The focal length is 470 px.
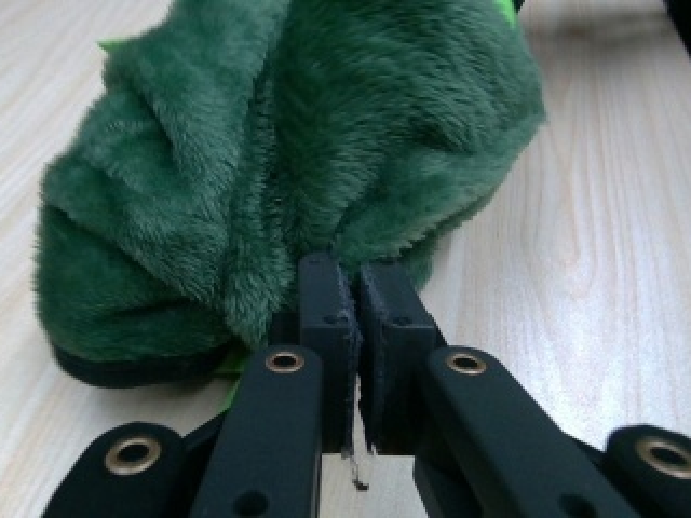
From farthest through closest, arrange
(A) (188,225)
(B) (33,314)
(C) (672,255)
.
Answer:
(C) (672,255)
(B) (33,314)
(A) (188,225)

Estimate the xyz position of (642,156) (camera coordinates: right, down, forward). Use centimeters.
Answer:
(12.6, -4.4, 21.0)

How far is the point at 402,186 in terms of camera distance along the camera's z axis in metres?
0.122

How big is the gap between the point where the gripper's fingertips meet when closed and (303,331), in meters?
0.038

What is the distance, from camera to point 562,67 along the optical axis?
0.256 m

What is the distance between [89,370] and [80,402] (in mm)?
24

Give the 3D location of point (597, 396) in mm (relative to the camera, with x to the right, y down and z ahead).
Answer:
(72, 40, 141)

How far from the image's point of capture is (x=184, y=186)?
11.2 centimetres

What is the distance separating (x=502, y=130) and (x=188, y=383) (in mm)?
114

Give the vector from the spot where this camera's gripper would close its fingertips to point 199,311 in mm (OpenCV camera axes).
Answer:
(-38, 7, 8)

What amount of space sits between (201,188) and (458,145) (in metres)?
0.065

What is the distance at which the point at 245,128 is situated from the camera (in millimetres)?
121

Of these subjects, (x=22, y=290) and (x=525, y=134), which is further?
(x=22, y=290)

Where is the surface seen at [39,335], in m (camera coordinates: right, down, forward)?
(-0.102, 0.026, 0.148)

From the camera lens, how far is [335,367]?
0.078m

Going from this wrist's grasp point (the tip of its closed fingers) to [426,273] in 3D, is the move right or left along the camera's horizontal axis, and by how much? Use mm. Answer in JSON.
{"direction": "right", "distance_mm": 26}

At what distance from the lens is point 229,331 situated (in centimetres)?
12.7

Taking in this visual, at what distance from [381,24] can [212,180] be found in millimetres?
58

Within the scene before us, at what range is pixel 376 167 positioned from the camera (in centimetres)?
12.3

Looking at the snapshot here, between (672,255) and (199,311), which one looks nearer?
(199,311)

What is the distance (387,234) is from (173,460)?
6.6cm

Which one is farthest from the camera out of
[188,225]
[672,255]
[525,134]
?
[672,255]

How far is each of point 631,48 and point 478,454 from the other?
0.290m

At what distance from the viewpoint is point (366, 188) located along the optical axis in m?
0.118

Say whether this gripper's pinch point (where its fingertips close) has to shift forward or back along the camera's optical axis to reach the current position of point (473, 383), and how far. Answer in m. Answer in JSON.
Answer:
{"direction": "back", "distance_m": 0.047}

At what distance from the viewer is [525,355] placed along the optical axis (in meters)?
0.149

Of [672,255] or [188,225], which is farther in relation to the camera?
[672,255]
